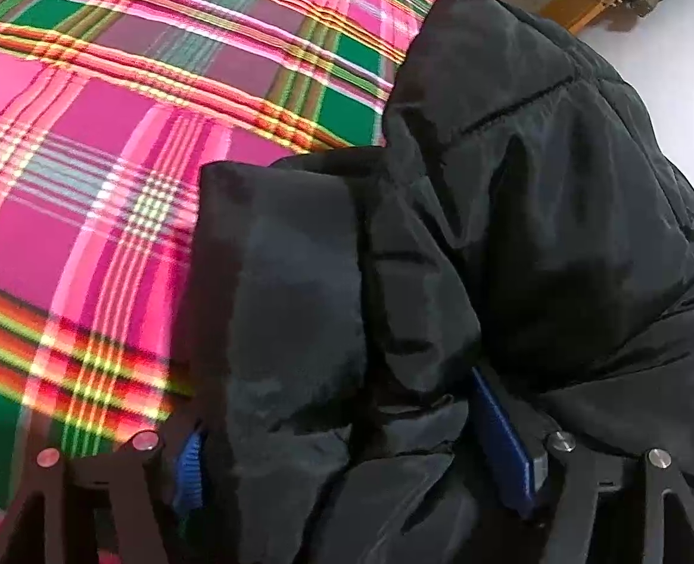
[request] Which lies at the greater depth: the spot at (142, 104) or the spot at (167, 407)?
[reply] the spot at (142, 104)
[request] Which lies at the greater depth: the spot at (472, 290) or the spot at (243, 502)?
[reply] the spot at (472, 290)
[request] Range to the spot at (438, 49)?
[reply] 8.4cm
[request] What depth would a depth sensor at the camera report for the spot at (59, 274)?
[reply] 8.9cm
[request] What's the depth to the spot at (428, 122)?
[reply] 8.4cm
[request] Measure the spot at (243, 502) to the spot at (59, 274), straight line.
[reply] 8.7cm
